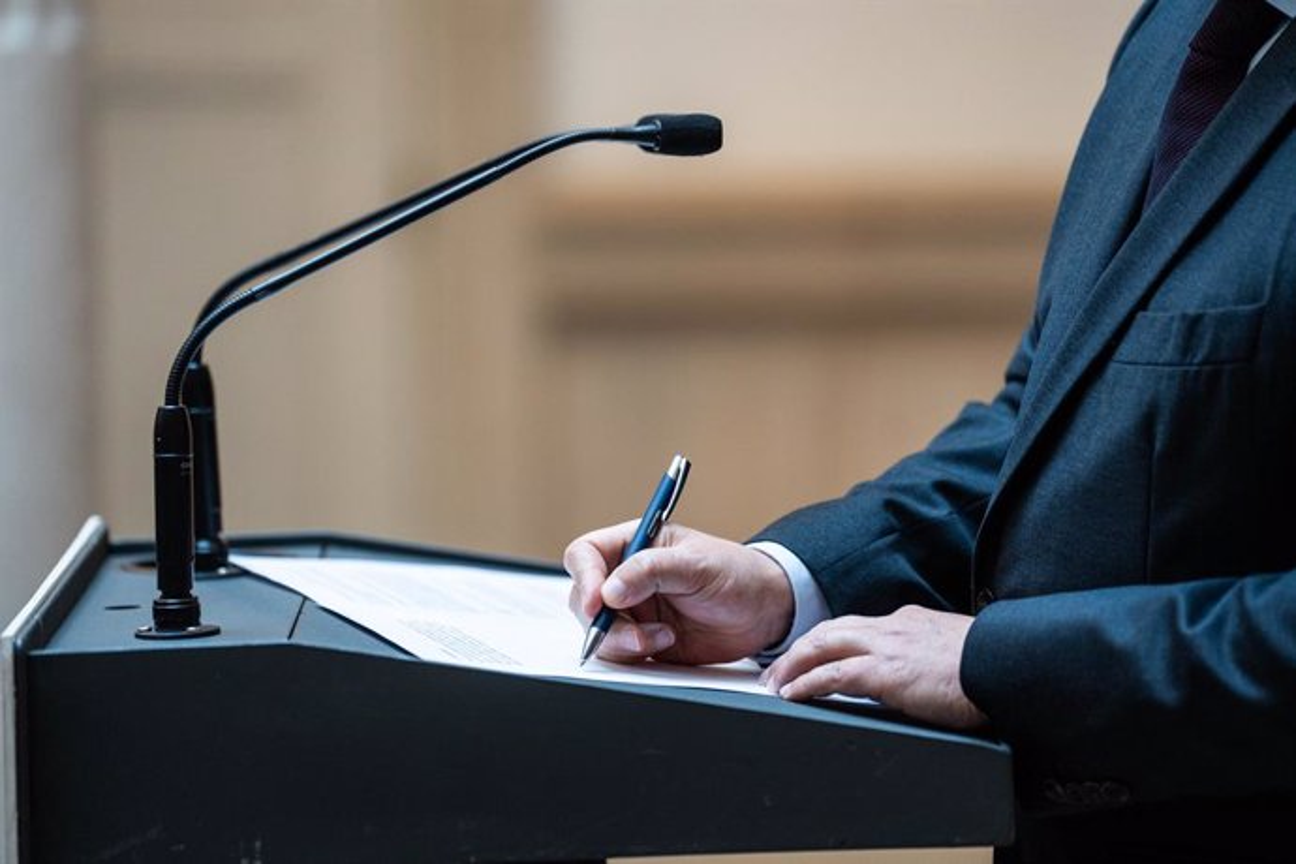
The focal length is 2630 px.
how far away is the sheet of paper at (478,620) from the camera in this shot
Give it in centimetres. Approximately 153.1 centimetres.
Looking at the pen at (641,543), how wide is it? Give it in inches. Around 0.5 inches across.
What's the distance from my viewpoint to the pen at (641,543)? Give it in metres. Roughly 1.566 metres.
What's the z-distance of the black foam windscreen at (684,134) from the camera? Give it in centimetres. Maybe 162.4 centimetres.
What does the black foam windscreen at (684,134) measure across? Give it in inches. About 1.0 inches.
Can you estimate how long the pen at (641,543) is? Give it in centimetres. It's 13.6 centimetres long.
